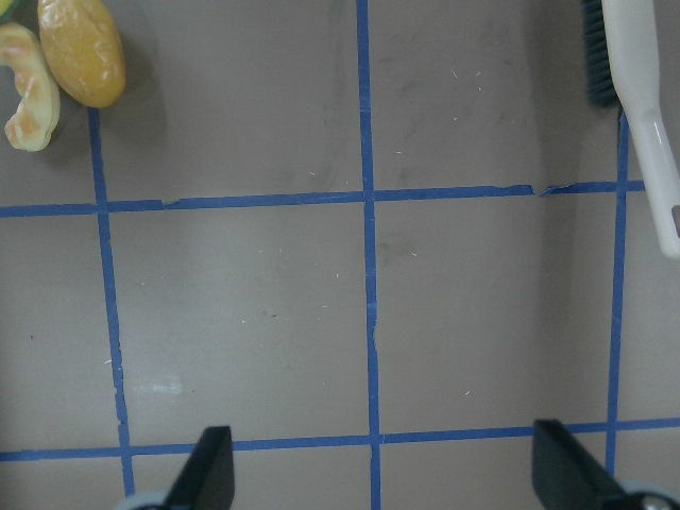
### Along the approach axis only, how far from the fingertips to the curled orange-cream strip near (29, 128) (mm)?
Around 253 mm to go.

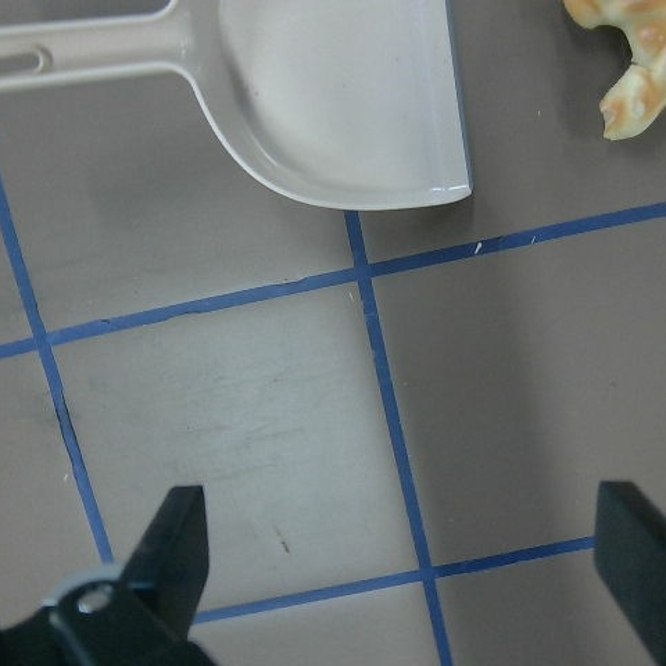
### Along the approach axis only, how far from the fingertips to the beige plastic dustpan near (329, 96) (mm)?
Around 306 mm to go.

